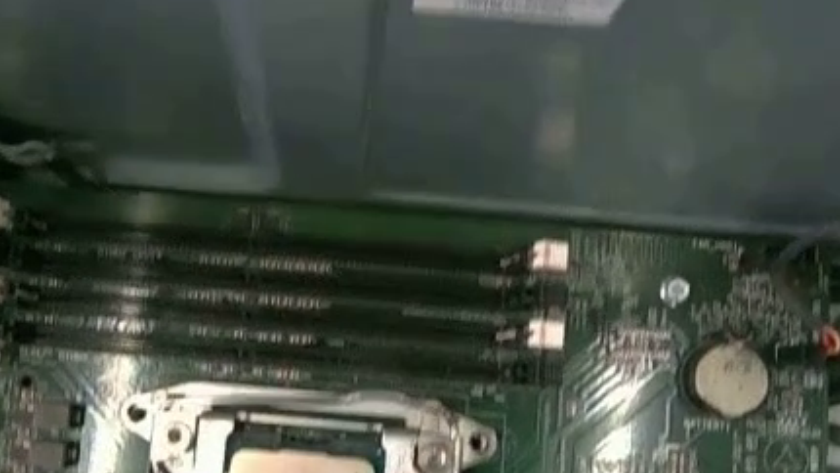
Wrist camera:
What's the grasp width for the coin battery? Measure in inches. 0.8
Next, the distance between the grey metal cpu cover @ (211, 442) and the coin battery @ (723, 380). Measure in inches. 5.4
